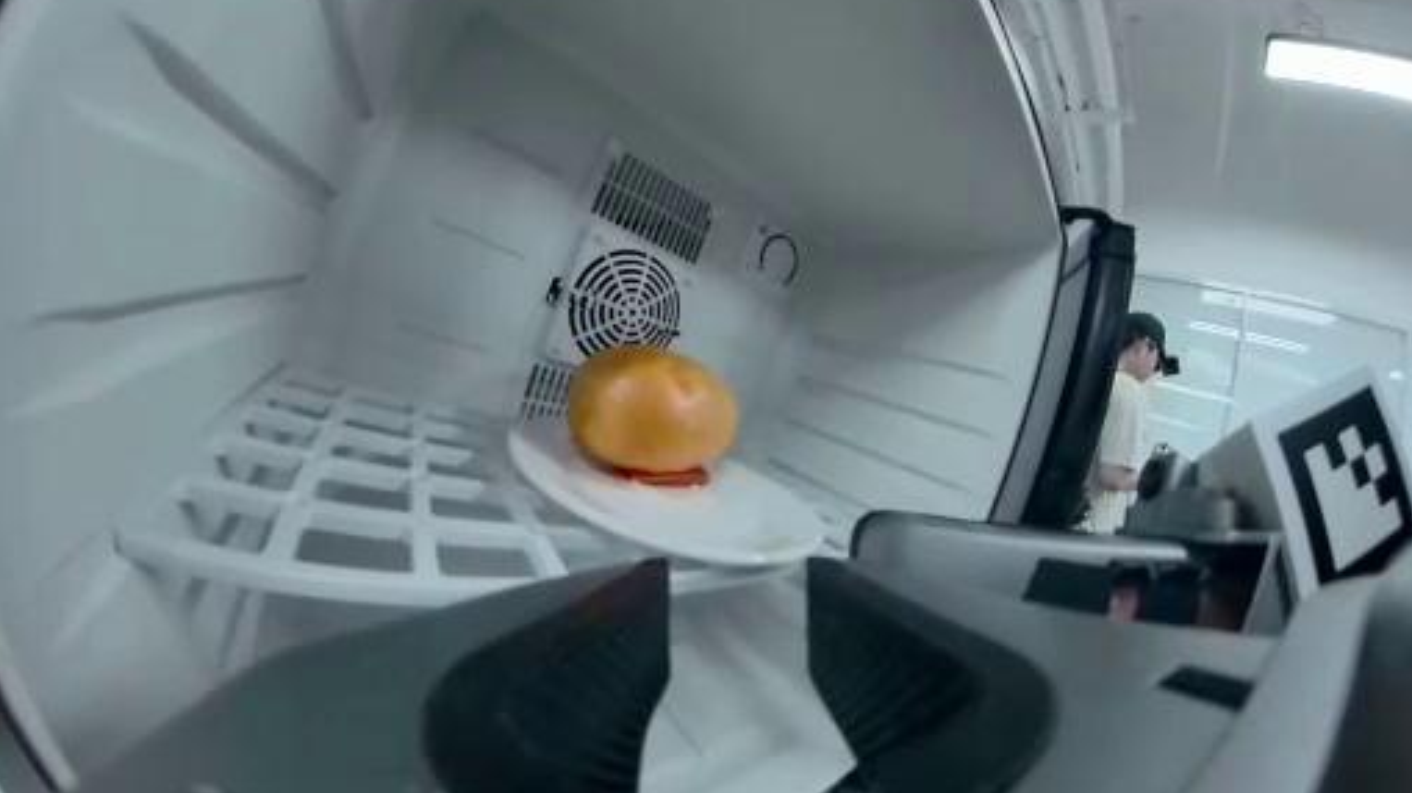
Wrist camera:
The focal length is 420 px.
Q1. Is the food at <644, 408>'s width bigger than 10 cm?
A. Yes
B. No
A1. B

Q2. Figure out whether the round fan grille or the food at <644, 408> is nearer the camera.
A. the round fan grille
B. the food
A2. B

